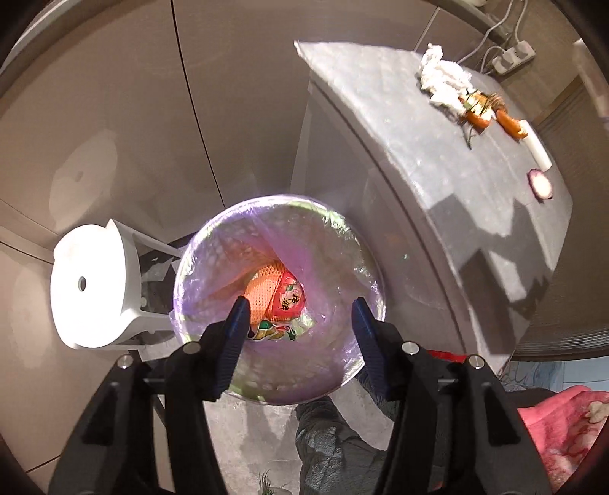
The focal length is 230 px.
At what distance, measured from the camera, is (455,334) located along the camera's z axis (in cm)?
18.3

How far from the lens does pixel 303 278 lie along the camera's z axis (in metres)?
0.432

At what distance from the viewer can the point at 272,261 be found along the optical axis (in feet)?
1.540

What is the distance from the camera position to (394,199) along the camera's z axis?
20.7 centimetres

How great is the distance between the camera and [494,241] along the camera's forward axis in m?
0.152

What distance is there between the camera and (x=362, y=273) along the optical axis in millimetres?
298

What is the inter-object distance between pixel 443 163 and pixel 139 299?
55.2cm

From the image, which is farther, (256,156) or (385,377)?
(256,156)

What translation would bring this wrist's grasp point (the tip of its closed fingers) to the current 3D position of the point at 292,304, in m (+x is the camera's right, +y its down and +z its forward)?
(-0.016, 0.082, 0.341)

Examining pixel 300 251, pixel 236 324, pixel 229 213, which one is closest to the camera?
pixel 236 324

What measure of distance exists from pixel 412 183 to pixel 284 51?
0.304 m

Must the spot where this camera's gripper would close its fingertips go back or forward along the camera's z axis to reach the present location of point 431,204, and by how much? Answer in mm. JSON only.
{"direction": "forward", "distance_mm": 20}

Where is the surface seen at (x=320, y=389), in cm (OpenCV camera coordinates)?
(2.5, 17.2, 24.7)

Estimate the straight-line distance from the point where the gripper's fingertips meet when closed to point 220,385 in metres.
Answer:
0.068

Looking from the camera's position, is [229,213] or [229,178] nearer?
[229,213]

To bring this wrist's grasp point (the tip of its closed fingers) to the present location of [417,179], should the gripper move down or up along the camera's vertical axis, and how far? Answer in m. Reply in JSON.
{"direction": "up", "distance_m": 0.086}

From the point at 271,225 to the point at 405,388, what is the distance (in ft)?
0.955

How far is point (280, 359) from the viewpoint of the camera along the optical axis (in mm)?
333

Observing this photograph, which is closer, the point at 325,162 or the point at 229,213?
the point at 229,213

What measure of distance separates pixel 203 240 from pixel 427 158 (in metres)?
0.266

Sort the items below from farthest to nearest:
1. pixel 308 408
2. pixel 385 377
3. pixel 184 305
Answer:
pixel 308 408, pixel 184 305, pixel 385 377

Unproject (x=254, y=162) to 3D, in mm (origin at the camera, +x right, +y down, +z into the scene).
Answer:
(-112, -209, 542)

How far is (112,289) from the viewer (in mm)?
347

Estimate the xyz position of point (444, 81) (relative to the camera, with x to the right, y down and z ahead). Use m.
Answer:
(0.162, -0.186, 0.175)

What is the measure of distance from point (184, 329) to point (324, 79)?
0.313 meters

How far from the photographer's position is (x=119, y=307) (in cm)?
34.2

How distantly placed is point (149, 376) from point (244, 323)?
0.180 ft
